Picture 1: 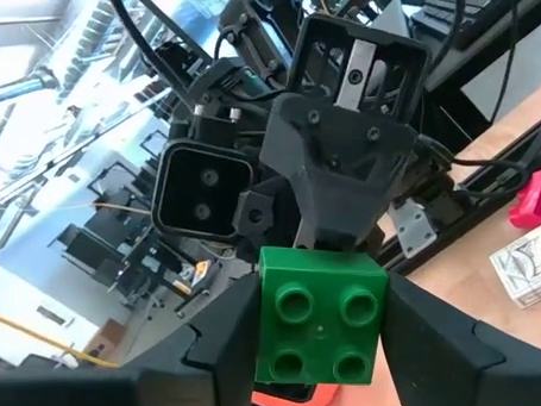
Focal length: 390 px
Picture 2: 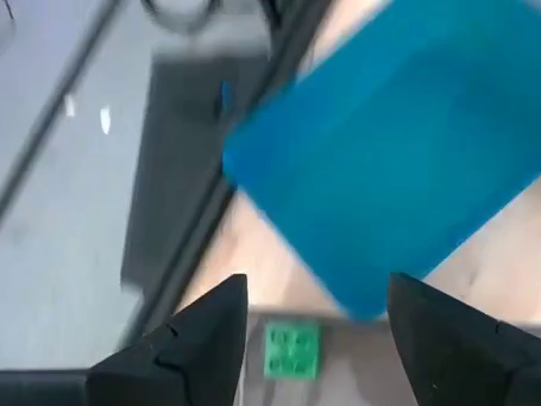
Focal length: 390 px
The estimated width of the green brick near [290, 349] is 3.3 centimeters.
